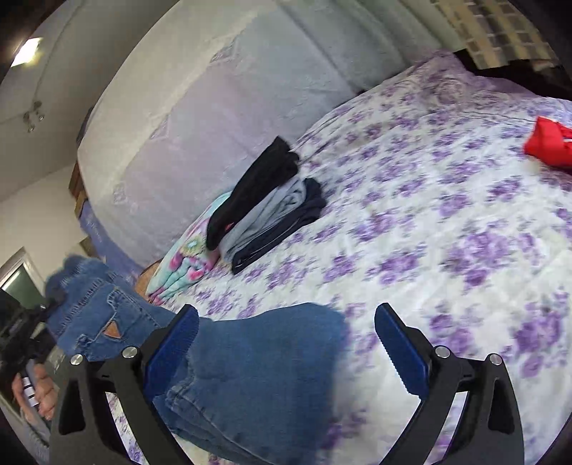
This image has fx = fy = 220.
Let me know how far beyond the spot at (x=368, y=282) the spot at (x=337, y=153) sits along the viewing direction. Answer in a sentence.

Compared with the spot at (x=368, y=282), the spot at (x=337, y=153) is farther from the lens by 0.419 metres.

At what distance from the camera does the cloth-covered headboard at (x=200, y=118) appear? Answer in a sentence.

From the viewpoint of this photo, the cloth-covered headboard at (x=200, y=118) is 0.764 metres away.

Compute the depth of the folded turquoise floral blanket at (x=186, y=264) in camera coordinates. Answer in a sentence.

Measured from the camera, the folded turquoise floral blanket at (x=186, y=264) is 0.612 metres away.

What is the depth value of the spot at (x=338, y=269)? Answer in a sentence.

From the viewpoint of this photo, the spot at (x=338, y=269) is 0.263 metres away.

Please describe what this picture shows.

A black gripper with blue finger pads is positioned at a blue denim garment on a bed with a white and purple floral sheet, with a stack of folded fabric items farther back and a red item at the right edge.

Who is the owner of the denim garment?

The photo does not show that.

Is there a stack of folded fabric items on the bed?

Yes, there is.

